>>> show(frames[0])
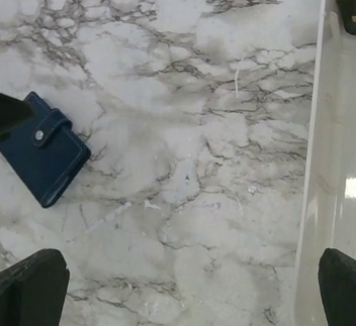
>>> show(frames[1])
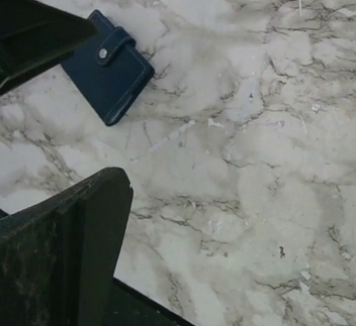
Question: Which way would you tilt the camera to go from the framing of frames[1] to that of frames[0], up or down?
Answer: up

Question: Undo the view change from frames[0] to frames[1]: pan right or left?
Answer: right

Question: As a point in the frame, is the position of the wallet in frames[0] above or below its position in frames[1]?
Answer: below

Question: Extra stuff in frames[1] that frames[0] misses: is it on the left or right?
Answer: left

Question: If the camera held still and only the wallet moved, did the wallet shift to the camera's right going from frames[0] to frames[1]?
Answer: yes

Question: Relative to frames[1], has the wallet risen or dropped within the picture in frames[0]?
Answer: dropped

